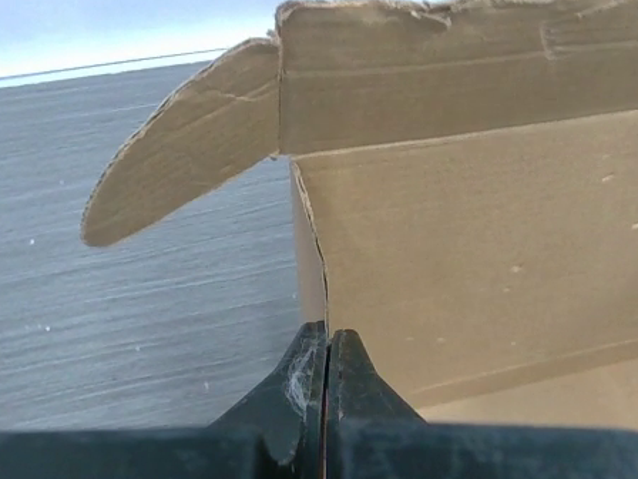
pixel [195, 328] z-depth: 0.394 m
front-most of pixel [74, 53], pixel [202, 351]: Pixel [202, 351]
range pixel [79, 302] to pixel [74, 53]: 0.235 m
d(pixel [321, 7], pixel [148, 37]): 0.443 m
